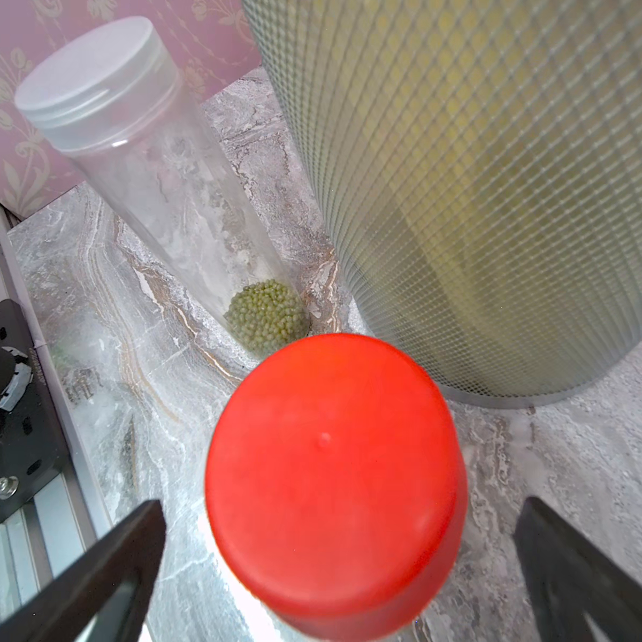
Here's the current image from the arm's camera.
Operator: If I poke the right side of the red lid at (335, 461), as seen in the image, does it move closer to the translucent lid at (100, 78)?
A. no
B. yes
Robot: B
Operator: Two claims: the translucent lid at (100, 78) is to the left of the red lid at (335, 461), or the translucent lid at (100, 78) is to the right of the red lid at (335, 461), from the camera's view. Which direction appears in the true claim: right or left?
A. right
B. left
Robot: B
